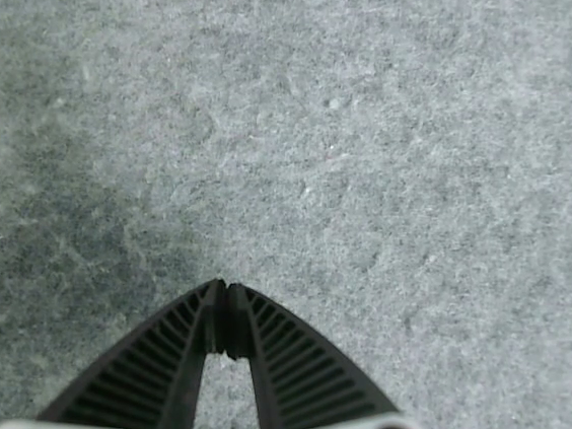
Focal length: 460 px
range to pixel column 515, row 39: 18.8 centimeters
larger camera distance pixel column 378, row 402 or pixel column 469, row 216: pixel column 469, row 216
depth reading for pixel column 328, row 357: 9.6 centimeters
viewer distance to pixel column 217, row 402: 16.6 centimeters
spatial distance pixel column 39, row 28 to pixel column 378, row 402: 20.2 centimeters
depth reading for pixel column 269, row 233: 17.7 centimeters
